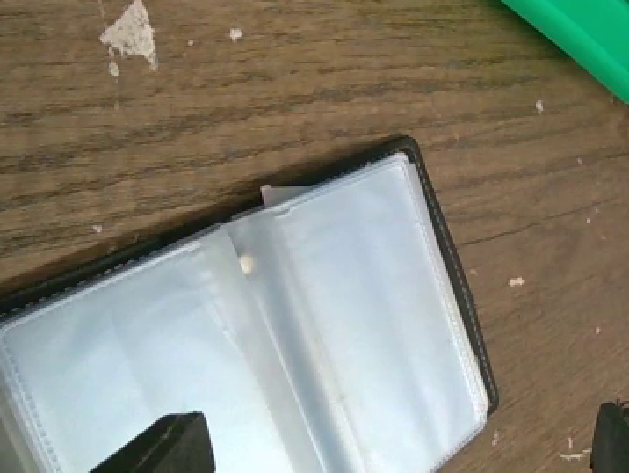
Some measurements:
Roughly how far is pixel 412,115 from pixel 281,299 in the actual scene (cm)? A rough figure will do. Don't use digits.
Answer:
nine centimetres
In the actual world, pixel 624,211 is how far from pixel 297,349 (cm)? A rough figure will do. Don't use digits.
Answer:
twenty centimetres
Quick one: pixel 266,111 nearer the lens than pixel 624,211?
Answer:
yes
Which has more distance from the camera: pixel 412,115 or pixel 297,349?
Answer:
pixel 412,115
Quick one: pixel 25,176 or pixel 281,299, which is farther out from the camera?
Answer:
pixel 281,299
Is it more than 19 centimetres from the camera to pixel 475,127?
Answer:
yes
dist pixel 25,176 to pixel 266,111 (cm)? A rough figure will do. Don't use digits.
Answer:
seven centimetres
